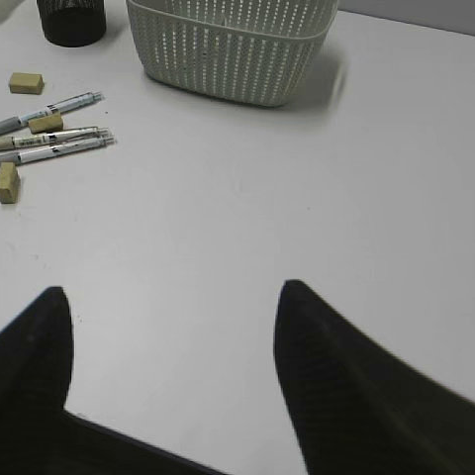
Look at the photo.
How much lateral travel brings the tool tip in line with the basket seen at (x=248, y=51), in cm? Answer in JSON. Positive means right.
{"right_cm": 7.5}
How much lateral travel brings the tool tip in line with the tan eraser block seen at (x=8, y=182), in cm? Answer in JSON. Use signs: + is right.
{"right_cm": -14.0}
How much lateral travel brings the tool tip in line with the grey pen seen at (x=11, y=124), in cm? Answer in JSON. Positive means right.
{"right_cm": -15.8}
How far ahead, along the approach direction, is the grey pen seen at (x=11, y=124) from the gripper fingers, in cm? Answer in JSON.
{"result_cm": 38.8}
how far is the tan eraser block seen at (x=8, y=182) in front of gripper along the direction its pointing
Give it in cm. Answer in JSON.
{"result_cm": 29.9}
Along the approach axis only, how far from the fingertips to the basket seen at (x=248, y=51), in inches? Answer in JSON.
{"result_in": 15.1}
